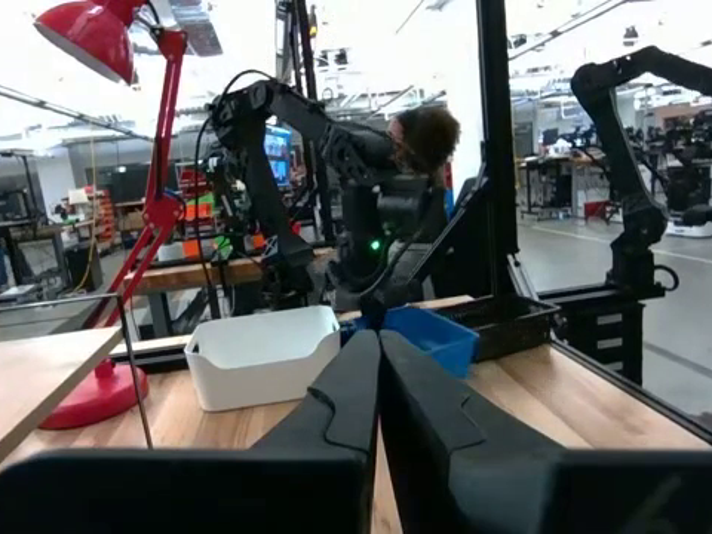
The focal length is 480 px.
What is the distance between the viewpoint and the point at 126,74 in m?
0.601

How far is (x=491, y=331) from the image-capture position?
655 mm

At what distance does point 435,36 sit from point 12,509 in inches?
206.49

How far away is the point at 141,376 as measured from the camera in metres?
0.703

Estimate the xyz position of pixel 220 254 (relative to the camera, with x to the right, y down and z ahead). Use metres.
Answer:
(-0.521, -0.048, 1.826)

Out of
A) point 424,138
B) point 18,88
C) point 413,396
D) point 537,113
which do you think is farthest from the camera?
point 537,113

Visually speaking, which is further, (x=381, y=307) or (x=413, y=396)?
(x=381, y=307)

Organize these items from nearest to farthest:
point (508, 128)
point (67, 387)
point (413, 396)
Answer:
point (413, 396), point (67, 387), point (508, 128)

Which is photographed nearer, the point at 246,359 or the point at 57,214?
the point at 246,359

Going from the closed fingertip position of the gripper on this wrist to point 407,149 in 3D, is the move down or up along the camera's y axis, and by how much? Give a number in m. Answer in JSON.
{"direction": "up", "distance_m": 0.171}

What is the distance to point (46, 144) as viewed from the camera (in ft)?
15.387

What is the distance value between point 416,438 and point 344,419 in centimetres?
1.4

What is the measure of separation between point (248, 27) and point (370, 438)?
536.4 cm

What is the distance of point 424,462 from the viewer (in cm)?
6.9

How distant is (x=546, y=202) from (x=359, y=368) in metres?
5.750

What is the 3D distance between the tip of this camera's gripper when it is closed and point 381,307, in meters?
0.641

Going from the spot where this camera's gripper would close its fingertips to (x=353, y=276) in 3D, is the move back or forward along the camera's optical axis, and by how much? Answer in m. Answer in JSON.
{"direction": "forward", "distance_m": 0.632}

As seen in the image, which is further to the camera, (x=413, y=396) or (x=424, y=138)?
(x=424, y=138)

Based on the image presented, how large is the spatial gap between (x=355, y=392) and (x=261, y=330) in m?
0.631

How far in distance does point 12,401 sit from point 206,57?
518.4 cm

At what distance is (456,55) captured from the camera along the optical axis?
474.1cm

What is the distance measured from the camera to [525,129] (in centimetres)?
515.2

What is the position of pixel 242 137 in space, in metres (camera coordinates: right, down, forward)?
(-0.187, -0.214, 0.787)

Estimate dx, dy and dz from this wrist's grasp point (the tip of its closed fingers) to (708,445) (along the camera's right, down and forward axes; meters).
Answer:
(0.308, 0.140, 0.324)

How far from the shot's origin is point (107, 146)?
4818 mm

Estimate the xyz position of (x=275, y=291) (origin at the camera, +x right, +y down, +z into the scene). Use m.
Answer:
(-0.128, 0.039, 0.757)

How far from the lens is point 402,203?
26.36 inches
